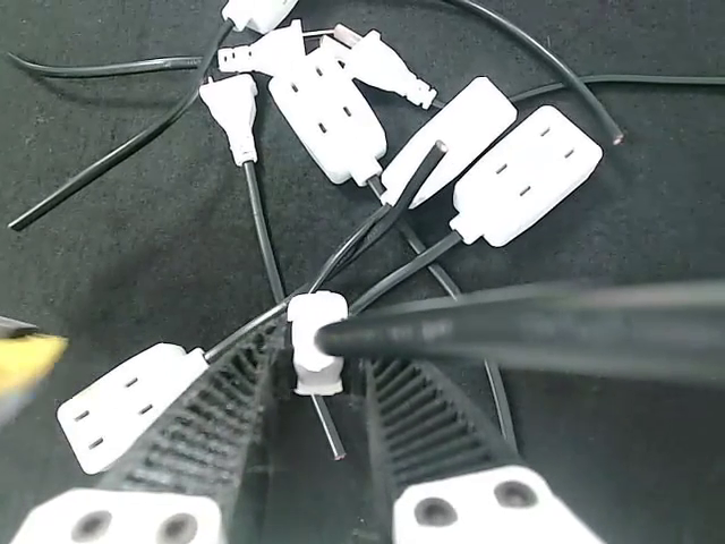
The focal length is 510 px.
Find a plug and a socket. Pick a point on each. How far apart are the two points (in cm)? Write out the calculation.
Plug: at (312, 321), depth ≈ 12.9 cm
Socket: at (126, 401), depth ≈ 19.0 cm
Offset across the image ≈ 8.2 cm
Depth offset = 19.0 - 12.9 = 6.1 cm
Distance = √(offset across the image² + depth offset²) = √(8.2² + 6.1²) = 10.2 cm
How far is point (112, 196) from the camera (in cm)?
23.9
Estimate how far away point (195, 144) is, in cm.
23.7
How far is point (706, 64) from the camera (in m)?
0.20
